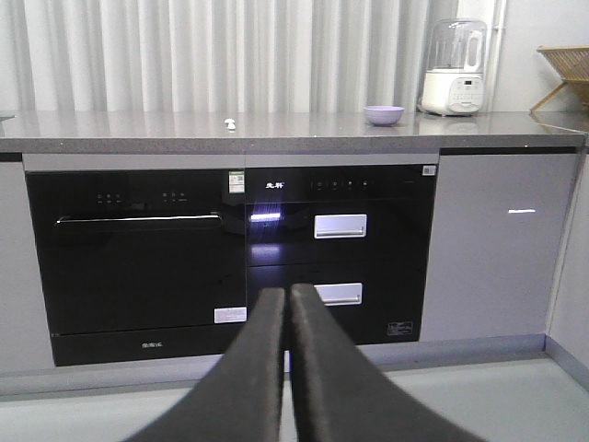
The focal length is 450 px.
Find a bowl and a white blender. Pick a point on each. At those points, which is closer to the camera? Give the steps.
Bowl: at (383, 113), depth ≈ 145.5 cm
White blender: at (454, 69), depth ≈ 176.7 cm
Depths: 145.5 < 176.7
Closer to the camera: bowl
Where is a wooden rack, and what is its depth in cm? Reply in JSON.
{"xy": [567, 74], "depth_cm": 187.2}
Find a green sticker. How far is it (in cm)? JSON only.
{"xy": [236, 182], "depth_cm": 129.6}
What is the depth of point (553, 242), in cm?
151.4
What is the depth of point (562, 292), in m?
1.540
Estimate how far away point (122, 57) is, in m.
1.781
